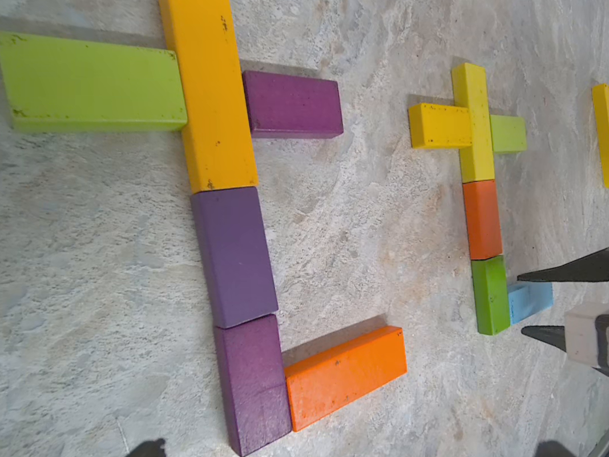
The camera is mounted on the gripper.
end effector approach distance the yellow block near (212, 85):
0.12 m
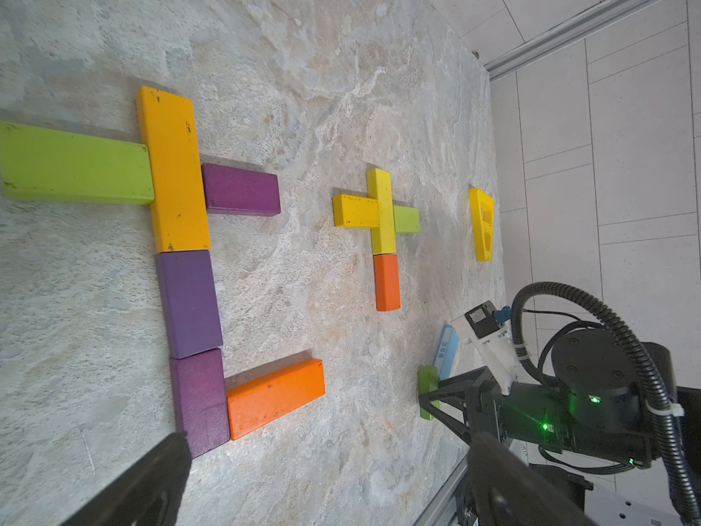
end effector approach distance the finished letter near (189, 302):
0.09 m
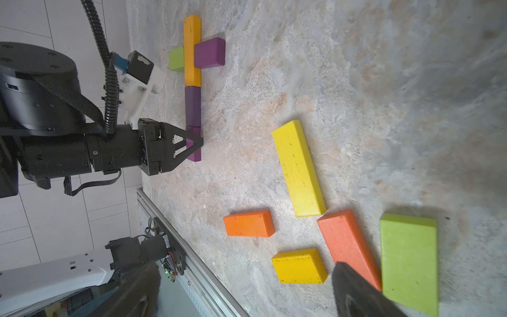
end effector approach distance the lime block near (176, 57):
0.31 m
